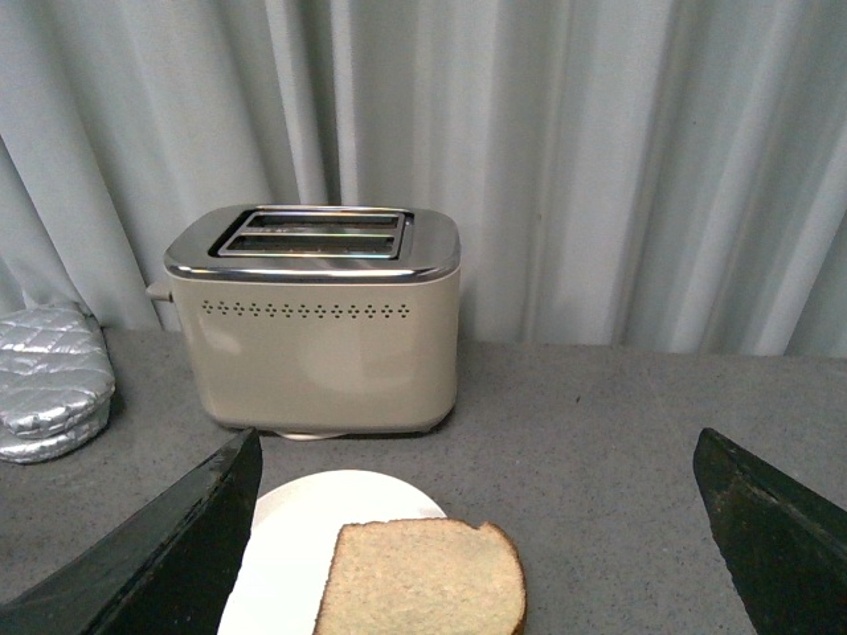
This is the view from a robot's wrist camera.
Question: Is the toaster thinner than 19 cm across?
[A] Yes
[B] No
Answer: [B]

Question: To get the toaster onto the bread, is the required image direction down or up?
[A] up
[B] down
Answer: [B]

